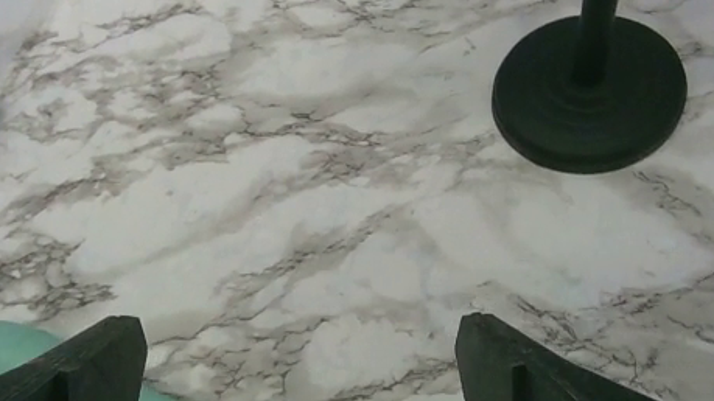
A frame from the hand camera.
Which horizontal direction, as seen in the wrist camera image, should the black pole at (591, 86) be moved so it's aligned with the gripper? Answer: left
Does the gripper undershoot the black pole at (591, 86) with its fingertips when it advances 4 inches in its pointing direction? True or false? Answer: true
